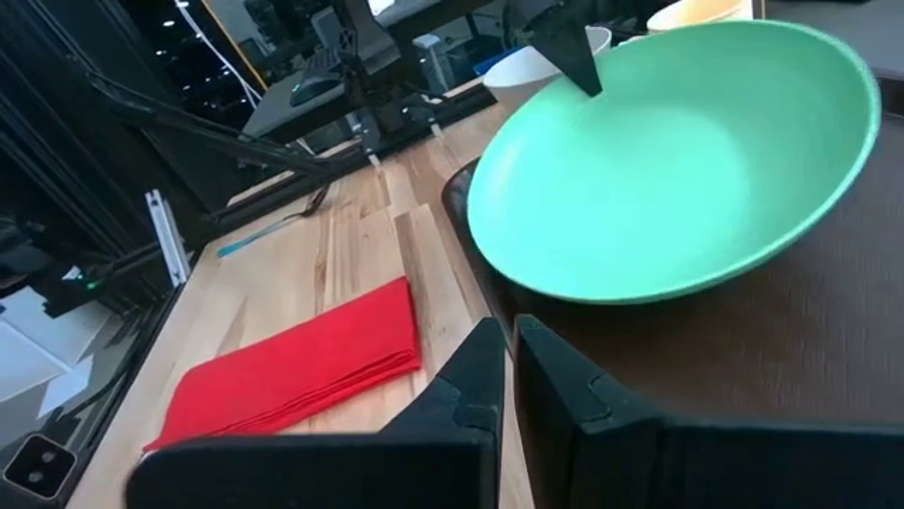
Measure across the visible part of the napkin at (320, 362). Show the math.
Physical span ≈ 22.8 cm
Edges: (161, 431), (414, 322)
Span in the image = √((414 - 161)² + (431 - 322)²) = 275 px
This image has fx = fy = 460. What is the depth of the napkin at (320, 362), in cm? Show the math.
Depth = focal length · physical span / span in the image = 460 · 22.8 / 275 = 38.1 cm
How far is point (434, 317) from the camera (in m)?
0.37
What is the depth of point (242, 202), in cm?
77.2
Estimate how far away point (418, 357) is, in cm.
34.0
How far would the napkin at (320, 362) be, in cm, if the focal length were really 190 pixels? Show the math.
Depth = focal length · physical span / span in the image = 190 · 22.8 / 275 = 15.8 cm
